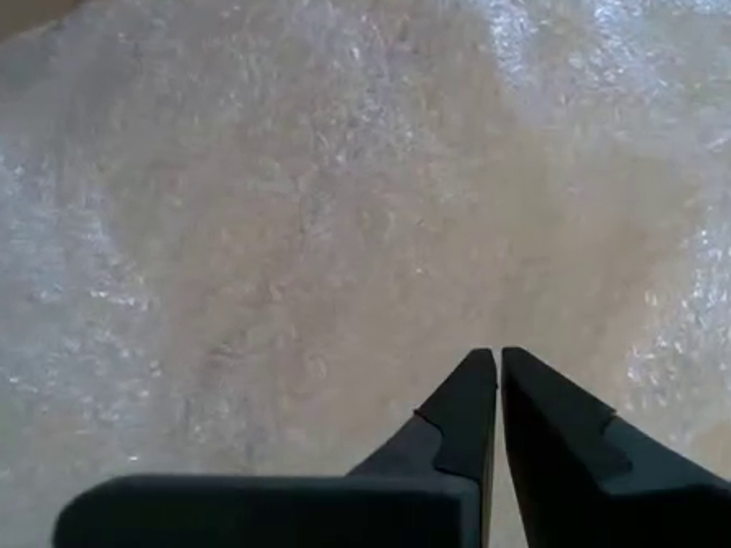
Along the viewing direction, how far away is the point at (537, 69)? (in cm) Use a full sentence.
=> From where the picture was taken, the point at (537, 69) is about 23.9 centimetres away.
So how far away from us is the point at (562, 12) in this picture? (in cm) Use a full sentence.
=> Along the camera's viewing axis, the point at (562, 12) is 24.6 centimetres out.
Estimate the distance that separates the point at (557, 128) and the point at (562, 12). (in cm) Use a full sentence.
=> The Euclidean distance from the point at (557, 128) to the point at (562, 12) measures 6.3 centimetres.
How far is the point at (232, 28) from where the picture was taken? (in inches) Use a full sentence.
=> The estimated depth of the point at (232, 28) from the camera is 9.6 inches.
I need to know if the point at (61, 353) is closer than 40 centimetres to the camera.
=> yes
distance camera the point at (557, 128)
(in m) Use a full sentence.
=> From the viewpoint of this photo, the point at (557, 128) is 0.232 metres away.
